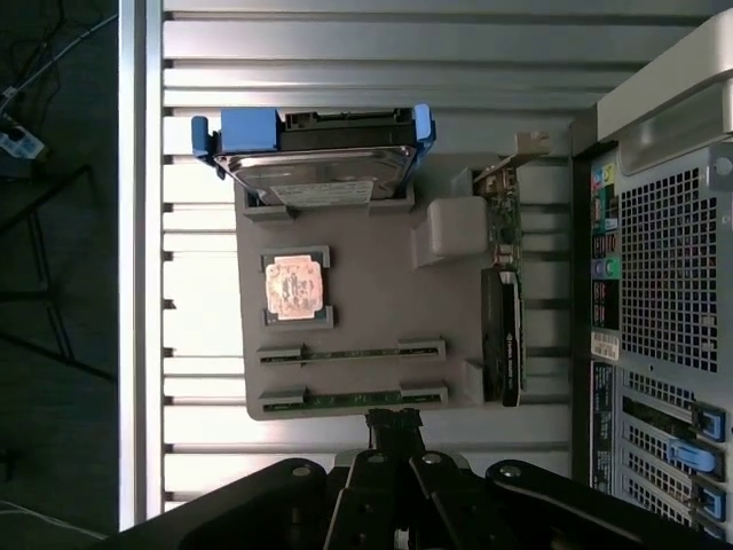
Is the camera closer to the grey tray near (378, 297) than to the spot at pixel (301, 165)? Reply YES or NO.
NO.
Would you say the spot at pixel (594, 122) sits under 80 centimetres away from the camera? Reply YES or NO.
YES.
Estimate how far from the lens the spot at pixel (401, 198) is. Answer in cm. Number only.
32.8
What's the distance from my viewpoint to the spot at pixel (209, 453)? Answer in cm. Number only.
37.2
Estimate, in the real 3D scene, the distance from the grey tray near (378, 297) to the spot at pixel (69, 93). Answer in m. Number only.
1.260
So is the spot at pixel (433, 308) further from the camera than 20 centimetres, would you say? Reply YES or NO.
YES.
